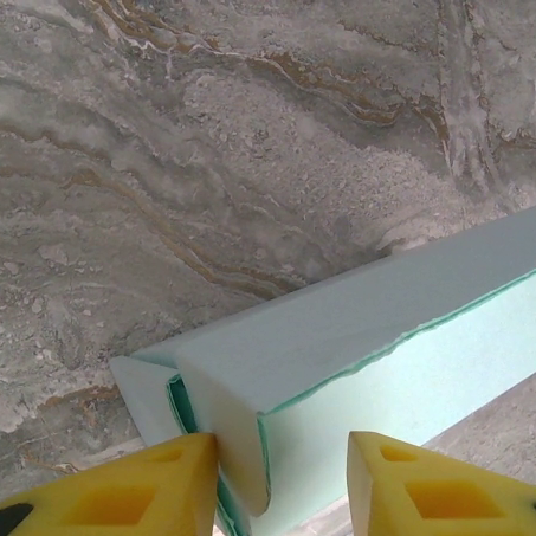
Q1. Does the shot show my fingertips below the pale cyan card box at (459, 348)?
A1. yes

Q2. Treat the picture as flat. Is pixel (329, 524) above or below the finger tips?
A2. below

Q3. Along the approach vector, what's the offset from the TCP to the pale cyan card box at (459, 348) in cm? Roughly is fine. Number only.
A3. 4

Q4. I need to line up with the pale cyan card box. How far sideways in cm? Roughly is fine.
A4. right: 5

